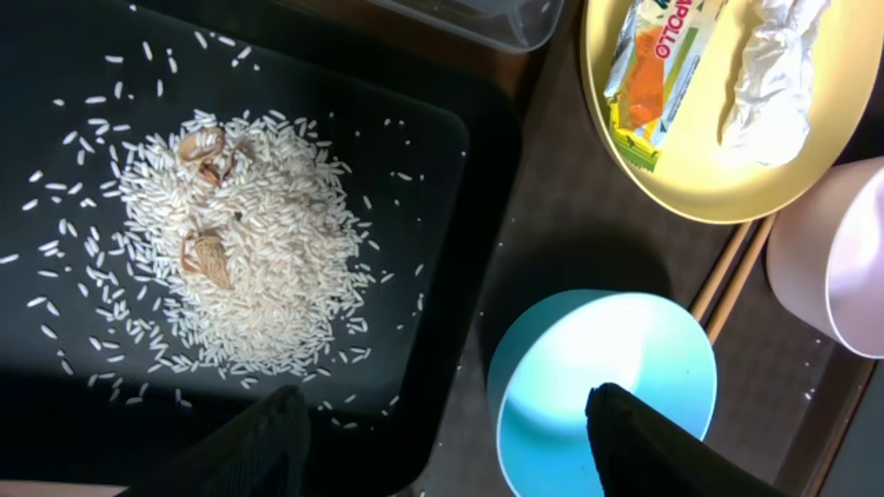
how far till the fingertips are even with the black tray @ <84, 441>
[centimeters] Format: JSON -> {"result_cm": 5.6}
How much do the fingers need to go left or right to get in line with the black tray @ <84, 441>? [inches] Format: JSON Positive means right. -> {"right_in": -5.7}
